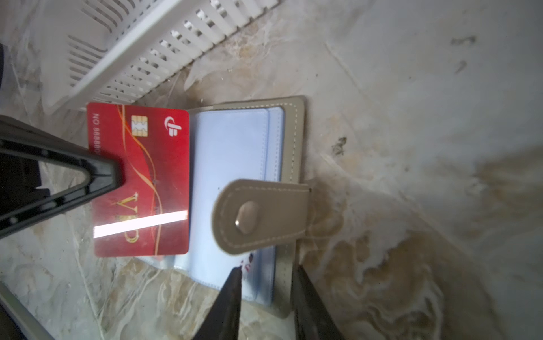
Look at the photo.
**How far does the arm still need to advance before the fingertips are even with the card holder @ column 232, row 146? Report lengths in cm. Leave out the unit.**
4.0

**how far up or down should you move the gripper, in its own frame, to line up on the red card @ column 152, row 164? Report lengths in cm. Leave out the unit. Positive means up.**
3.9

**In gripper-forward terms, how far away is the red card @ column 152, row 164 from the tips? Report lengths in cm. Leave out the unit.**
4.1

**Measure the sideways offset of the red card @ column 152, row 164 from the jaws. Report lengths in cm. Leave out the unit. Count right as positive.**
-7.0

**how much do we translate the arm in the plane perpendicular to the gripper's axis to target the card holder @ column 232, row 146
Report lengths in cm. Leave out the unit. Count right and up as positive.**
(-2.1, 5.0)

